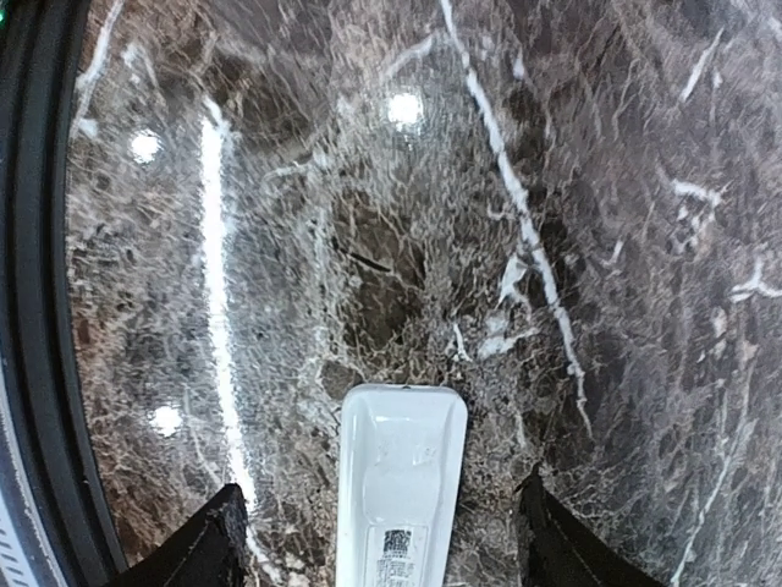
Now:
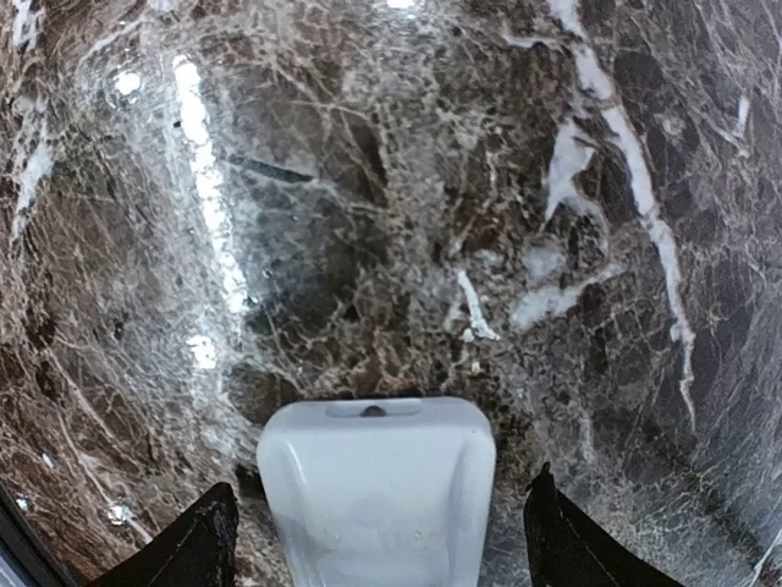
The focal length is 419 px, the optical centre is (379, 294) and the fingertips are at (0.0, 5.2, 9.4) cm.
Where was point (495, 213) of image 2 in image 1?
[474, 297]
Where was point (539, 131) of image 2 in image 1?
[499, 259]
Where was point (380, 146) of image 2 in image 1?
[424, 260]
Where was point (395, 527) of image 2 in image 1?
[416, 444]
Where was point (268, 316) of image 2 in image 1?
[356, 336]
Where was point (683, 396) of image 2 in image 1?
[580, 411]
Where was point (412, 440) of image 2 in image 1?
[428, 400]
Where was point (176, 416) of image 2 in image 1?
[283, 391]
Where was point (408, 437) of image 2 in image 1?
[427, 398]
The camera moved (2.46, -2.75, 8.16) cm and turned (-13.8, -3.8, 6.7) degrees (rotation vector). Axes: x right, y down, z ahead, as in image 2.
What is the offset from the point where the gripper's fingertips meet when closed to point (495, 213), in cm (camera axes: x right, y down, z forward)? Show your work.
Same point in image 1: (474, 297)
Lens distortion: too large to triangulate
Estimated depth ≈ 7.8 cm
Right of the camera ≈ 2.3 cm
Down from the camera ≈ -1.6 cm
Offset = (right, down, depth) − fingertips = (2.3, -1.6, 7.8) − (0.0, 5.2, 9.4) = (2.3, -6.8, -1.6) cm
Between the fingers? no
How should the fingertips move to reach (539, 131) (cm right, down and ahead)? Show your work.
Same point in image 1: (499, 259)
Lens distortion: too large to triangulate
Estimated depth ≈ 7.4 cm
Right of the camera ≈ 3.1 cm
Down from the camera ≈ -3.2 cm
Offset = (right, down, depth) − fingertips = (3.1, -3.2, 7.4) − (0.0, 5.2, 9.4) = (3.1, -8.4, -2.0) cm
Between the fingers? no
